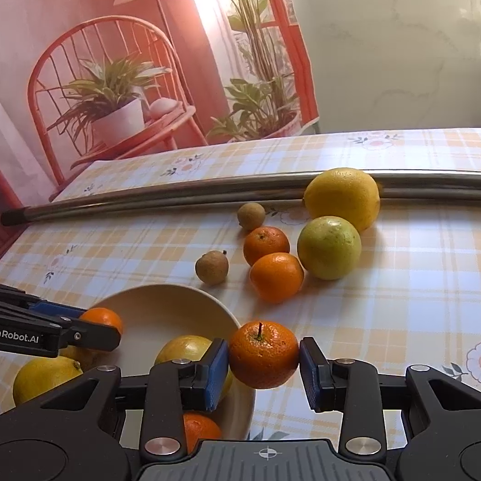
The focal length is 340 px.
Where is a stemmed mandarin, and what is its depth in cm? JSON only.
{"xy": [264, 354], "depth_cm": 13.0}
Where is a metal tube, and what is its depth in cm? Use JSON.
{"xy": [188, 200], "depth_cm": 38.1}
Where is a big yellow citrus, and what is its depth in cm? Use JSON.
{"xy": [342, 198], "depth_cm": 25.9}
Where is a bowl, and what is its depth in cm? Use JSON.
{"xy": [170, 308], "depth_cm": 26.3}
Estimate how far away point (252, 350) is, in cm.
13.1
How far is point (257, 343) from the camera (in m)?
0.132
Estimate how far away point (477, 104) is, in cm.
106.6
